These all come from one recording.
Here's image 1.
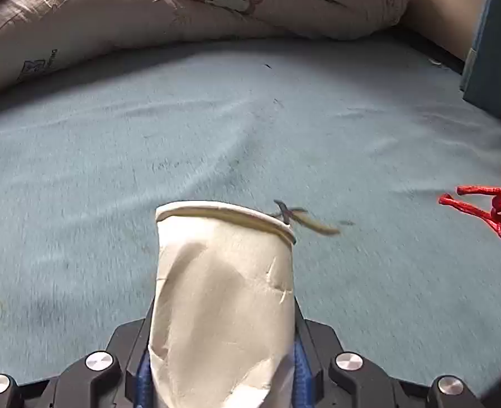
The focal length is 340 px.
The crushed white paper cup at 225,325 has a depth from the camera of 8.2 centimeters.
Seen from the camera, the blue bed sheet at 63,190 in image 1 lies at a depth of 20.9 centimeters.
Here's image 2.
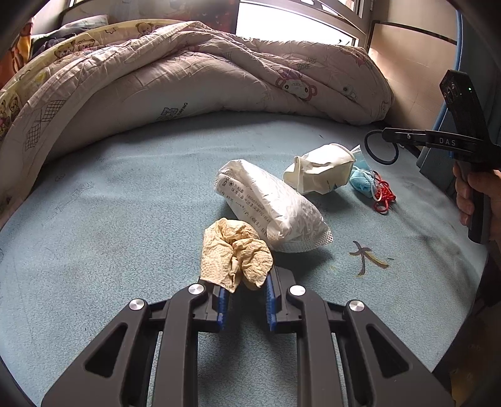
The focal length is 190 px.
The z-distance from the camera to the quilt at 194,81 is 27.6 centimeters.
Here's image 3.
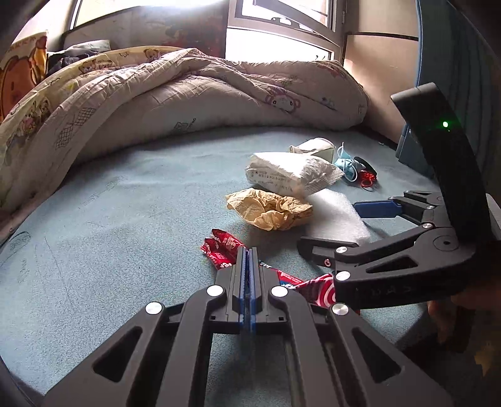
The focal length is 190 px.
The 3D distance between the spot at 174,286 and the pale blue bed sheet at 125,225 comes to 8.5 centimeters.
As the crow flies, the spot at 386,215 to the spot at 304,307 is 15.9 centimeters.
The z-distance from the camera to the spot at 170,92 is 32.4 centimeters.
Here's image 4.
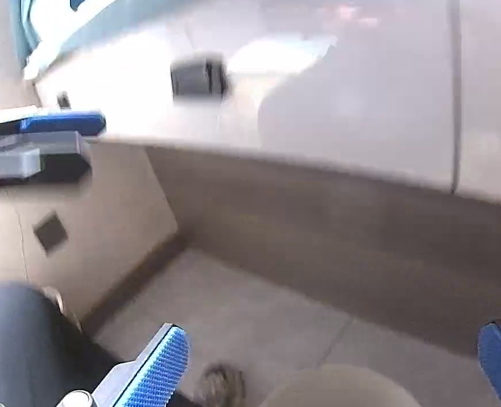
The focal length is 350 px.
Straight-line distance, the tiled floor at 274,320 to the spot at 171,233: 50.2 centimeters.
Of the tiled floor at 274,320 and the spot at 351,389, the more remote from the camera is the tiled floor at 274,320.
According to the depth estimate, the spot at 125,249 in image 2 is 12.6 centimeters from the camera.
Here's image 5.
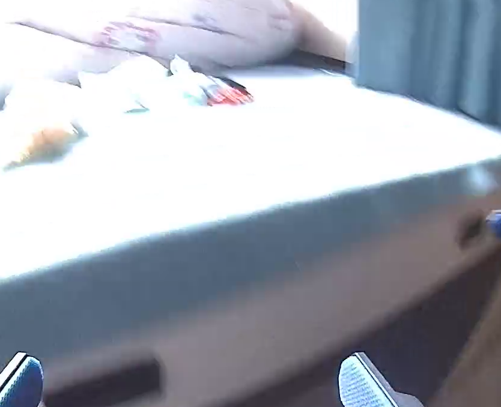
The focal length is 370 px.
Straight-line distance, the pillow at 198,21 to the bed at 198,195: 56.7 centimeters.
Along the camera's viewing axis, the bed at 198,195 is 19.8 centimeters out.
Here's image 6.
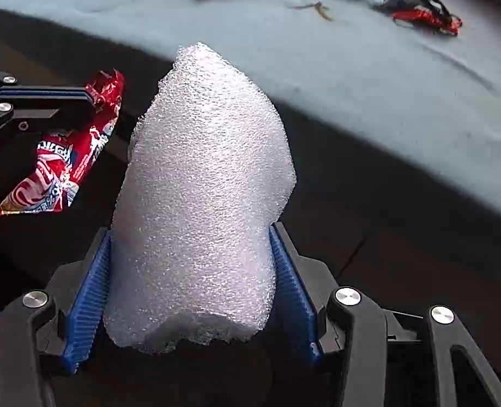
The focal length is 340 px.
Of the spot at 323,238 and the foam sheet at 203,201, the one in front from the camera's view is the foam sheet at 203,201.
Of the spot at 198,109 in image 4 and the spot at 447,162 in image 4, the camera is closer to the spot at 447,162 in image 4.
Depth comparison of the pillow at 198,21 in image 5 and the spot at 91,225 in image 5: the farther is the pillow at 198,21 in image 5.
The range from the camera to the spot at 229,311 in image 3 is 7.1 centimeters.
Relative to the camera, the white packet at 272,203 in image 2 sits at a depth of 12.2 centimeters.
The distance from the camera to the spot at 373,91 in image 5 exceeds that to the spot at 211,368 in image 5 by 35.4 centimeters.
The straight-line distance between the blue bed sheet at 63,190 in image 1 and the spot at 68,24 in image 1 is 25.6 centimeters.
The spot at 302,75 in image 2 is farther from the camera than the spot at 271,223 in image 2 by 25.1 centimeters.
